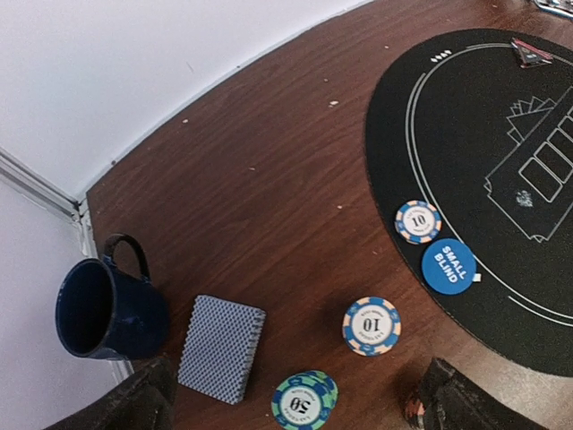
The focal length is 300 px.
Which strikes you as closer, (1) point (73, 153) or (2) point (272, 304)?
(2) point (272, 304)

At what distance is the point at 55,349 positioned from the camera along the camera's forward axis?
0.783ft

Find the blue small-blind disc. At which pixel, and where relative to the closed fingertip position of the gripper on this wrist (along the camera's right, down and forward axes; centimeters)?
[448,267], offset (12.7, -1.7, 13.6)

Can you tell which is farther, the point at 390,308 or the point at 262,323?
the point at 262,323

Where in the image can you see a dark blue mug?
(107, 309)

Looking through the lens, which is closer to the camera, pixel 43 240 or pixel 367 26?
pixel 43 240

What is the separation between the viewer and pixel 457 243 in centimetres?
23.5

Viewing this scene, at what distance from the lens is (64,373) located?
0.750ft

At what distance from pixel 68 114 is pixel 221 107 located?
235 mm

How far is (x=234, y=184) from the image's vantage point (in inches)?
12.89

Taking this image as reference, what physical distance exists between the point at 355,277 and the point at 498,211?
150mm

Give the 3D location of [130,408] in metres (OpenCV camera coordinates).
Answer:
(-0.046, 0.051, 0.065)

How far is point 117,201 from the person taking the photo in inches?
14.68

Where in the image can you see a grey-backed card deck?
(221, 348)

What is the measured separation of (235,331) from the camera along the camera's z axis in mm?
241

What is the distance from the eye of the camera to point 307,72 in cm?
38.1

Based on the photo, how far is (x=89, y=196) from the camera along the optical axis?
15.69 inches

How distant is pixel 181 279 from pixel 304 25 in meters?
0.443

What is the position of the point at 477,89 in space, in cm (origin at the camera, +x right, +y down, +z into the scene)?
(22.5, -16.6, 30.0)

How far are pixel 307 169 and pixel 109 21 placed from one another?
0.332 metres
